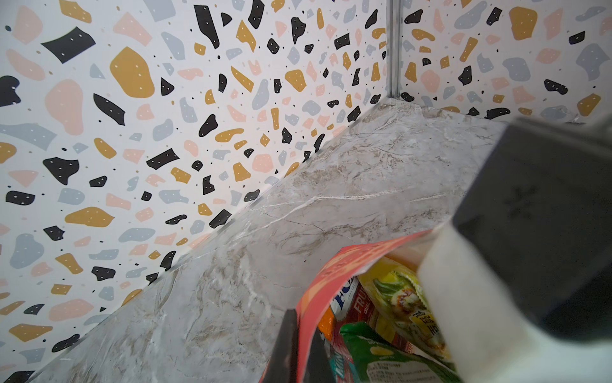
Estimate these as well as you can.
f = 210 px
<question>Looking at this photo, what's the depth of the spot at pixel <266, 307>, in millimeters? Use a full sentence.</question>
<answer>The z-distance from the camera to the spot at pixel <266, 307> is 378mm.</answer>
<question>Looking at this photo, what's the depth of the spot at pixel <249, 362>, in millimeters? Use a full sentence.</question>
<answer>The z-distance from the camera to the spot at pixel <249, 362> is 331mm.</answer>
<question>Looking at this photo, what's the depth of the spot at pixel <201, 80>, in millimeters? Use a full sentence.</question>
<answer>The z-distance from the camera to the spot at pixel <201, 80> is 405mm.</answer>
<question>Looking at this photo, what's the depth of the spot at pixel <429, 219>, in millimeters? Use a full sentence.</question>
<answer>The z-distance from the camera to the spot at pixel <429, 219> is 393mm.</answer>
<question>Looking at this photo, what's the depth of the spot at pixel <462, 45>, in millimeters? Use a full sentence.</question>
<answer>The z-distance from the camera to the spot at pixel <462, 45> is 517mm.</answer>
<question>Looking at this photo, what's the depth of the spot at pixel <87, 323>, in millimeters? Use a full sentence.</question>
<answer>The z-distance from the camera to the spot at pixel <87, 323> is 473mm.</answer>
